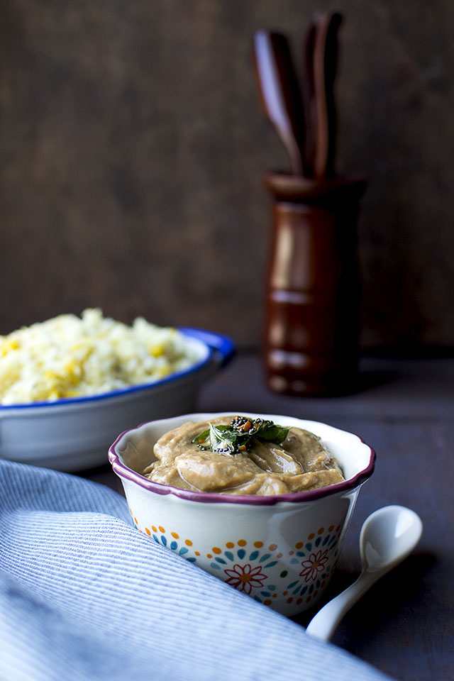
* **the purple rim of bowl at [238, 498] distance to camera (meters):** 0.50
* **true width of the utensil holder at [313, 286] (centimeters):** 7
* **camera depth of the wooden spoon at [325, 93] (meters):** 0.83
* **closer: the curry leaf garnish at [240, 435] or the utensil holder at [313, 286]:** curry leaf garnish
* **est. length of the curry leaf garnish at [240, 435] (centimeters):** 5
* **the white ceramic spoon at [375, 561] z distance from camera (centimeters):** 57
